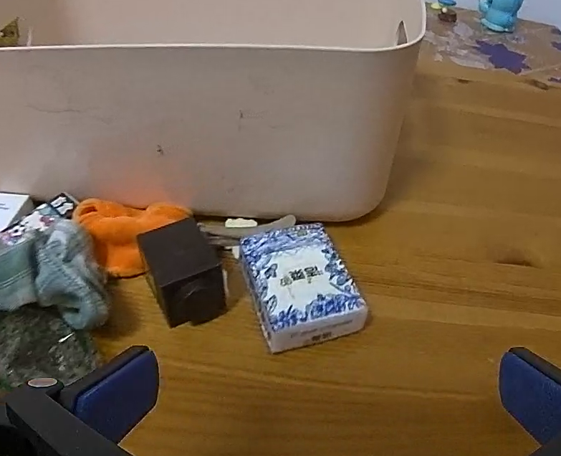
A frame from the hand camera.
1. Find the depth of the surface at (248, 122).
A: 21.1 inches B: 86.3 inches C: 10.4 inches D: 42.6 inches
C
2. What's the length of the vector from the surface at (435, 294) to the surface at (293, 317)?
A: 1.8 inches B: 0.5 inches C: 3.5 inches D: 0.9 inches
C
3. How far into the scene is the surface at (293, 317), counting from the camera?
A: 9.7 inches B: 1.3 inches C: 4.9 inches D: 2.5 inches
A
